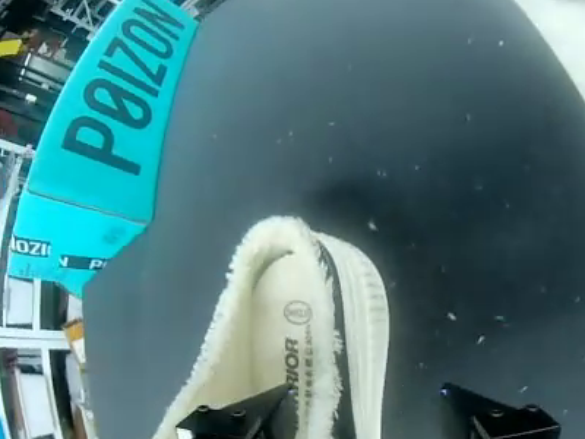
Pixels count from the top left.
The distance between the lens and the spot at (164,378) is 9.9 in.
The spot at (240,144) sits 10.2 in from the camera.
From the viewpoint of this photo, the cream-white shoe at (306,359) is 5.7 in away.
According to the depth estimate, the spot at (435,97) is 6.6 in from the camera.
